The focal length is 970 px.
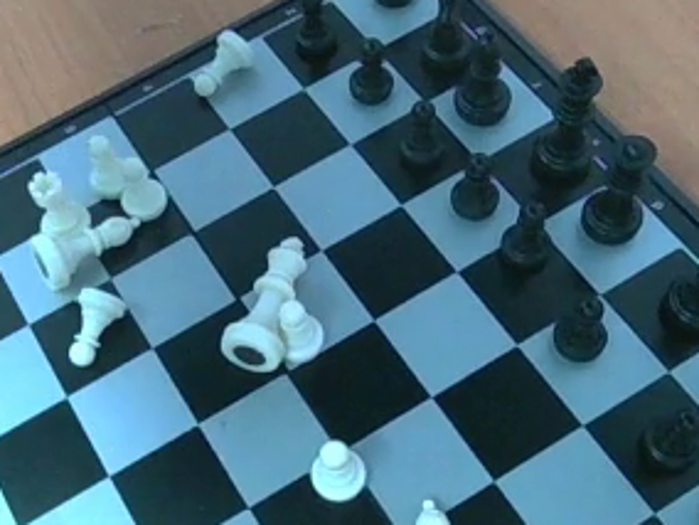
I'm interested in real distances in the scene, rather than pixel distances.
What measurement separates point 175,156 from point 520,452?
0.16 m

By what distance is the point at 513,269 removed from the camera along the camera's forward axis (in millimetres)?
317

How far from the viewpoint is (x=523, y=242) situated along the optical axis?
1.022 feet

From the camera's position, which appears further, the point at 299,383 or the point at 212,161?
the point at 212,161

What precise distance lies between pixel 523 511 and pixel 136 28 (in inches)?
9.95

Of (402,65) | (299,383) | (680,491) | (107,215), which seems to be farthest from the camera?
(402,65)

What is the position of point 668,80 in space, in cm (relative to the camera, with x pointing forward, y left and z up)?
(37.5, -11.6, 6.6)

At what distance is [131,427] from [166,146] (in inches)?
4.30

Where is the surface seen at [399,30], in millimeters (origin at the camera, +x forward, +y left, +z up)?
(374, -18, 86)

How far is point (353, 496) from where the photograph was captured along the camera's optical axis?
0.28m

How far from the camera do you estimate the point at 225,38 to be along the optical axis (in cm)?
35.6

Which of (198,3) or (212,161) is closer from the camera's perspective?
(212,161)

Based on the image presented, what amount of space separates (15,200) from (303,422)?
13.7 centimetres

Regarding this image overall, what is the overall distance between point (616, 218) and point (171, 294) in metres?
0.14

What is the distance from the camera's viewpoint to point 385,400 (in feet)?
0.97

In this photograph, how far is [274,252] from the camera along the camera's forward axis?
31.1 cm

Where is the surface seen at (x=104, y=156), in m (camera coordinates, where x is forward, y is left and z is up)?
(0.327, 0.084, 0.036)

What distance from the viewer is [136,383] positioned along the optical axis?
0.989 ft

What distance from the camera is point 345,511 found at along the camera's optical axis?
277 mm

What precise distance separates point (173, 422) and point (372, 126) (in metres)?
0.13

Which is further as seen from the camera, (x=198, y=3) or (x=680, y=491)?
(x=198, y=3)

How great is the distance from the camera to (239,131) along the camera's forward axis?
35.2 centimetres

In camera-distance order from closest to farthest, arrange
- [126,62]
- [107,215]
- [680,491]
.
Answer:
[680,491]
[107,215]
[126,62]
